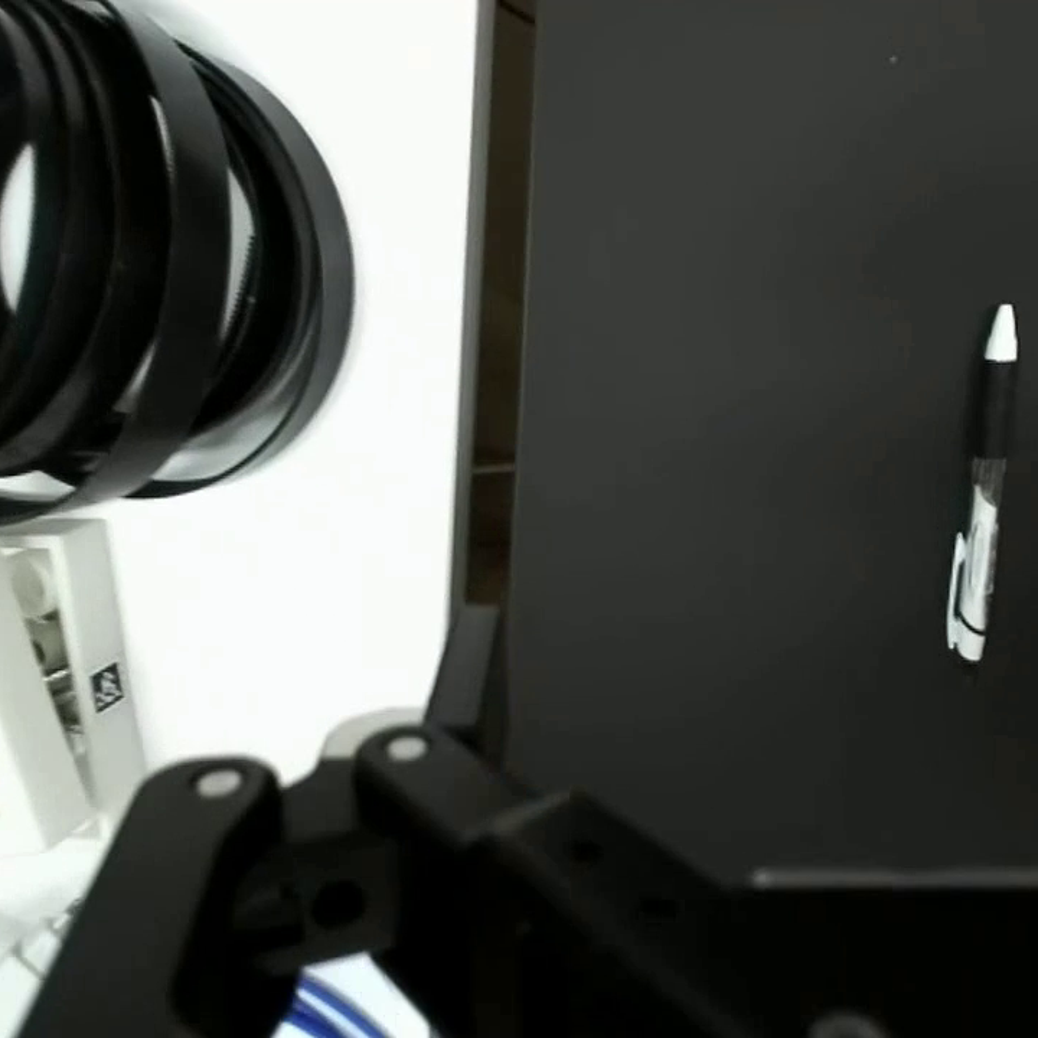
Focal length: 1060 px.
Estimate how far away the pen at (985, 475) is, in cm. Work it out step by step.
True size ~ 13.0 cm
Opposite edges: (961, 656), (1008, 305)
Apparent size = sqrt((1008 - 961)**2 + (656 - 305)**2) = 354 px
Distance = focal length * true size / apparent size = 1060 * 13.0 / 354 = 38.9 cm
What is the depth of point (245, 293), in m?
0.432
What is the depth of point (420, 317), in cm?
45.3
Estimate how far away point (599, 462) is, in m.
0.421
